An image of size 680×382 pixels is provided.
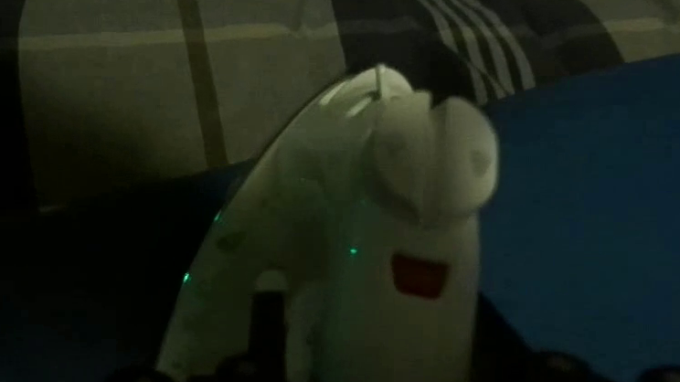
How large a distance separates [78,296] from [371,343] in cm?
14.2

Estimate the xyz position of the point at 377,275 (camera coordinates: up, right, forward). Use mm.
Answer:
(-18, 8, 146)

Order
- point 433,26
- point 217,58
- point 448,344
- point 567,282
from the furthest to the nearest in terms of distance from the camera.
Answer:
1. point 433,26
2. point 217,58
3. point 567,282
4. point 448,344

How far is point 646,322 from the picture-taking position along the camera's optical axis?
11.18 inches

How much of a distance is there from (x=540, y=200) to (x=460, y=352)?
0.16 meters

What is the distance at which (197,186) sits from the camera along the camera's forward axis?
0.27m

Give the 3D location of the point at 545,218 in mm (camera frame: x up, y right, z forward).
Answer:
(-12, 84, 293)

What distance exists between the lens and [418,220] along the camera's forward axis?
0.479ft

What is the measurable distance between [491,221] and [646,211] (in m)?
0.07

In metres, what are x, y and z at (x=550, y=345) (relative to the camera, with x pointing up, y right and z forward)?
(-0.061, 0.081, 0.271)

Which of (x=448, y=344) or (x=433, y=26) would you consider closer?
(x=448, y=344)

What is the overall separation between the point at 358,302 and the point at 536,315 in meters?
0.15

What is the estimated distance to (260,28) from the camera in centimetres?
32.5

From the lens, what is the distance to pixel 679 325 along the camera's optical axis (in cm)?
28.7

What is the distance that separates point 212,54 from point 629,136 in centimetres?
18.9

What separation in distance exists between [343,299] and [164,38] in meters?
0.20

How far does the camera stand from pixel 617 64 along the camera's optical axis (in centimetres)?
34.3

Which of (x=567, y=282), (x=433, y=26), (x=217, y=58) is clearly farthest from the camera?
(x=433, y=26)

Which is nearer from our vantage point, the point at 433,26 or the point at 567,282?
the point at 567,282

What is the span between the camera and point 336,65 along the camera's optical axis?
0.33 meters

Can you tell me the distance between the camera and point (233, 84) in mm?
307

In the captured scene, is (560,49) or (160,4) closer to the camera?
(160,4)

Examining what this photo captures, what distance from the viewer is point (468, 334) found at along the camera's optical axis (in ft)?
0.49
